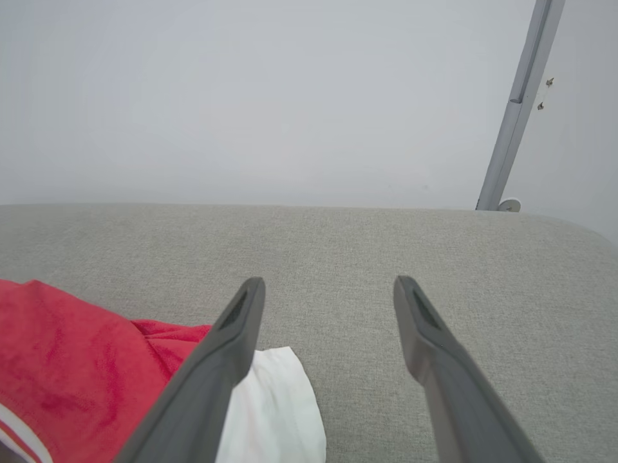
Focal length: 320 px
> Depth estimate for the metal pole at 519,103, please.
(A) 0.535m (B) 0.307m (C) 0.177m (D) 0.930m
(A) 0.535m
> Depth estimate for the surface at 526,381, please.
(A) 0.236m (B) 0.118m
(A) 0.236m
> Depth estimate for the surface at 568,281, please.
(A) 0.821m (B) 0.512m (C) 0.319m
(C) 0.319m
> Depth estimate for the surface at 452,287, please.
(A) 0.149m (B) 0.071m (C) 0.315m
(C) 0.315m
